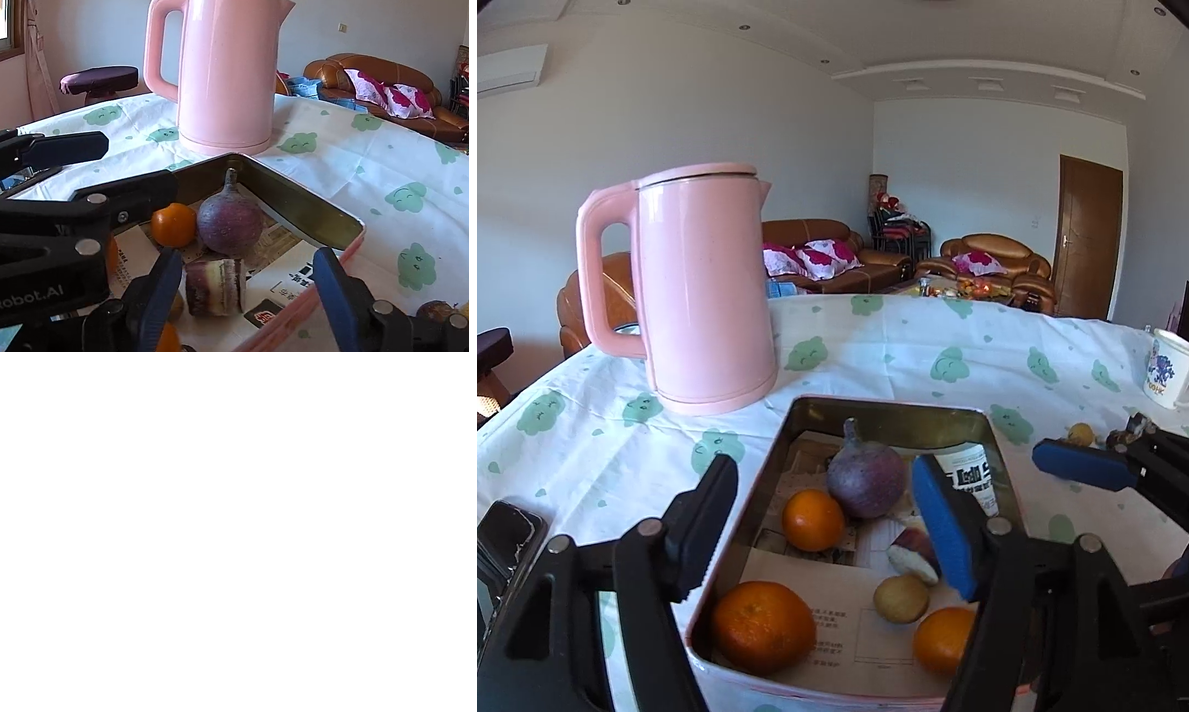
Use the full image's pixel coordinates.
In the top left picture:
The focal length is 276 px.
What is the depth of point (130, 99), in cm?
44.4
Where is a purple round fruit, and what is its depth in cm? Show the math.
Location: (229, 220)
Edges: (207, 198), (259, 237)
Apparent size = √((259 − 207)² + (237 − 198)²) = 65 px
Real size ≈ 4.7 cm
Depth = focal length × real size / apparent size = 276 × 4.7 / 65 = 20.0 cm
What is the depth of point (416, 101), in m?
2.38
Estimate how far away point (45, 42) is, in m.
1.67
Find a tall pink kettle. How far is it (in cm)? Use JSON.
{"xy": [227, 70], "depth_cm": 31.4}
